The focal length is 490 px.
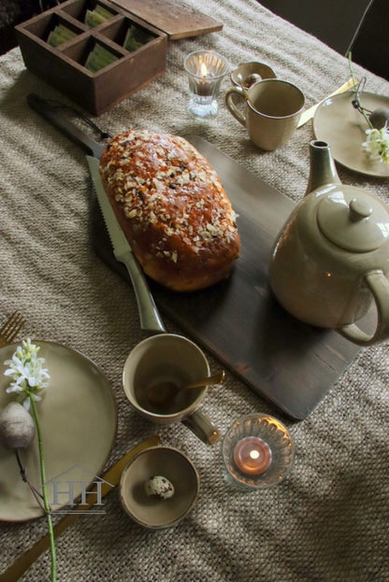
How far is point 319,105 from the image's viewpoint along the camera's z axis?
0.98m

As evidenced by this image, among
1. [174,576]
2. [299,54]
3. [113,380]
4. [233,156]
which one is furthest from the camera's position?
[299,54]

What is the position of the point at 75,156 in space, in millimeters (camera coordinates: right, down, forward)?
(-222, -251, 904)

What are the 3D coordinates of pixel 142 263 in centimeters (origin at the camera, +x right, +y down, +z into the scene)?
(-8, -4, 71)

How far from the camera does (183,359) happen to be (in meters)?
0.60

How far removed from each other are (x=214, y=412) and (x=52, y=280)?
32 centimetres

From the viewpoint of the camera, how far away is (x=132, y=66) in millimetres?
943

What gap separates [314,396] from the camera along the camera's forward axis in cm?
64

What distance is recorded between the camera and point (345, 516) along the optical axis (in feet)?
1.88

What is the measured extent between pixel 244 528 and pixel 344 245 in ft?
1.14

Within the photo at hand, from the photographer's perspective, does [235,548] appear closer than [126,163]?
Yes

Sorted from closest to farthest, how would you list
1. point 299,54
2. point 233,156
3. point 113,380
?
point 113,380 < point 233,156 < point 299,54

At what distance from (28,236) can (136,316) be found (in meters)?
0.24

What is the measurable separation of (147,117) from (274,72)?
28 cm

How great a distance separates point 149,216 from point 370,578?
52 cm

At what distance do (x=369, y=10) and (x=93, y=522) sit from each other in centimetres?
128

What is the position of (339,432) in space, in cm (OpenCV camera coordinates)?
(19, 19, 63)

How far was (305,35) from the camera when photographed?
1.17 m

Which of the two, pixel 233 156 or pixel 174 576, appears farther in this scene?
pixel 233 156

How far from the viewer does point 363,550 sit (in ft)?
1.81

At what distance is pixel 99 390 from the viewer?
0.60 metres

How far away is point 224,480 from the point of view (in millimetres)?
587

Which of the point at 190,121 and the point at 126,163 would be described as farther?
the point at 190,121
